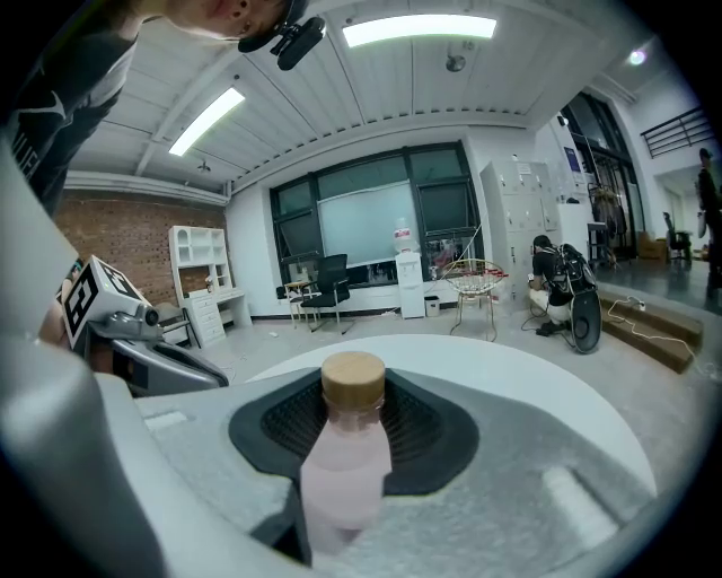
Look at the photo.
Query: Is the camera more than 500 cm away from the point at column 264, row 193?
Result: No
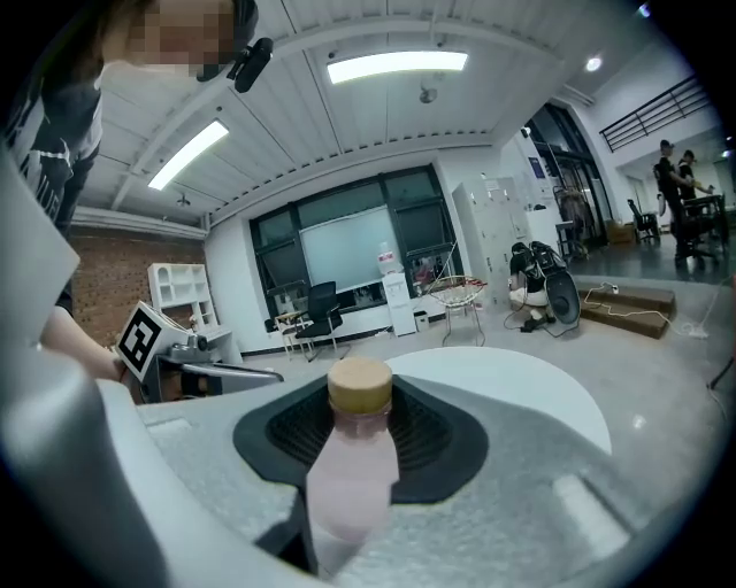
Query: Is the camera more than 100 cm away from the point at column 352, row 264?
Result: Yes
